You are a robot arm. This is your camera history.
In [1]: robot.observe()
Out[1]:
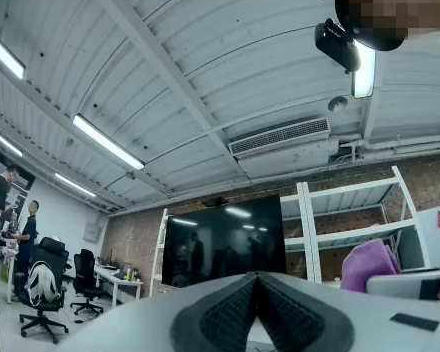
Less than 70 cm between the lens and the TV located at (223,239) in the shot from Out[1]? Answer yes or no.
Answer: no
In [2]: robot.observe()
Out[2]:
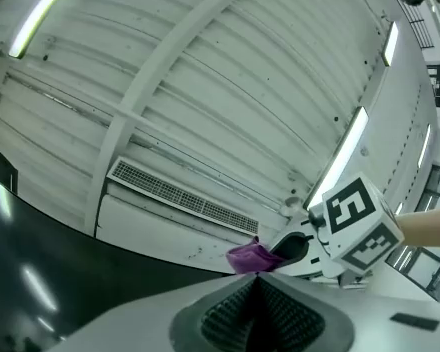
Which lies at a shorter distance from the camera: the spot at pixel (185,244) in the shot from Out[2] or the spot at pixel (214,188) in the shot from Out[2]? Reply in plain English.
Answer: Of the spot at pixel (185,244) in the shot from Out[2] and the spot at pixel (214,188) in the shot from Out[2], the camera is closer to the spot at pixel (185,244) in the shot from Out[2].
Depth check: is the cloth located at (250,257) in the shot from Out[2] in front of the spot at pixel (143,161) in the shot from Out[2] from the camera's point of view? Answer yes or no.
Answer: yes
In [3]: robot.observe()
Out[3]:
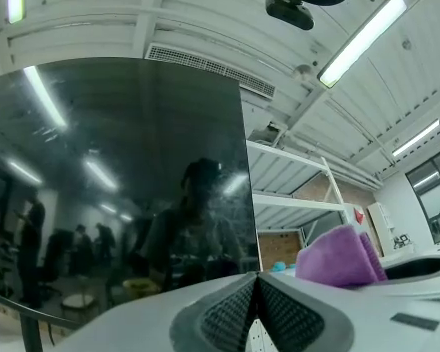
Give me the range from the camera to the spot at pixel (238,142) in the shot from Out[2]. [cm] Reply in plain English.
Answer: From the lens, the spot at pixel (238,142) in the shot from Out[2] is about 131 cm away.
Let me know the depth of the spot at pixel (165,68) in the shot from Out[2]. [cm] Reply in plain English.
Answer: The range from the camera to the spot at pixel (165,68) in the shot from Out[2] is 106 cm.
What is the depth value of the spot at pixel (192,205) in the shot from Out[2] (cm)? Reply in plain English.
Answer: As far as I can tell, the spot at pixel (192,205) in the shot from Out[2] is 114 cm from the camera.
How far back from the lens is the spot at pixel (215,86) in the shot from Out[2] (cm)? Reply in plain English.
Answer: As far as I can tell, the spot at pixel (215,86) in the shot from Out[2] is 120 cm from the camera.
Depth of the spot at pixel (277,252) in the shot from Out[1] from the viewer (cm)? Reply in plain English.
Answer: The image puts the spot at pixel (277,252) in the shot from Out[1] at a depth of 82 cm.
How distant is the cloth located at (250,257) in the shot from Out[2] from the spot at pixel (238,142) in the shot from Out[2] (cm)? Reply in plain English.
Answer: The actual distance between the spot at pixel (238,142) in the shot from Out[2] and the cloth located at (250,257) in the shot from Out[2] is close to 120 cm.
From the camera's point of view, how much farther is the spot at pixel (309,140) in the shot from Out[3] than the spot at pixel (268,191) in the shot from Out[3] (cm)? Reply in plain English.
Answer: The distance from the camera to the spot at pixel (309,140) in the shot from Out[3] exceeds that to the spot at pixel (268,191) in the shot from Out[3] by 72 cm.
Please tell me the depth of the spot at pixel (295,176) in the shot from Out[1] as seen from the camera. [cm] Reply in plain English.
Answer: The spot at pixel (295,176) in the shot from Out[1] has a depth from the camera of 204 cm.
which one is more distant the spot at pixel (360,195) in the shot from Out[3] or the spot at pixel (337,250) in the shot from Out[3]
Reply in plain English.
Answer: Measured from the camera, the farther of the spot at pixel (360,195) in the shot from Out[3] and the spot at pixel (337,250) in the shot from Out[3] is the spot at pixel (360,195) in the shot from Out[3].
